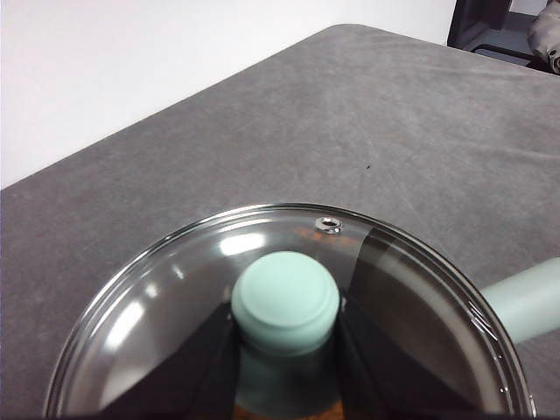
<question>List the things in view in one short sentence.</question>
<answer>A glass lid with a pale green knob, a pale green handle, a dark grey surface, a white background area and a partly visible dark object in the corner.</answer>
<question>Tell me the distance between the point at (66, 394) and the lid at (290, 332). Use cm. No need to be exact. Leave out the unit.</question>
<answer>9</answer>
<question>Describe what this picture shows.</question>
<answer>A pot with a clear glass lid, a pale green knob and a pale green handle sits on a dark grey surface, with a white area behind it.</answer>
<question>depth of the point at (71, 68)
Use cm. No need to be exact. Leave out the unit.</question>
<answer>44</answer>
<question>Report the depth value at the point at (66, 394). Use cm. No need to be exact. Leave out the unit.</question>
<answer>14</answer>
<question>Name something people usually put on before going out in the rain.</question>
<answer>A raincoat</answer>
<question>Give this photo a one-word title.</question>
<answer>Cookware</answer>
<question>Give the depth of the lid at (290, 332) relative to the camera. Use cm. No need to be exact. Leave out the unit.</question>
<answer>10</answer>
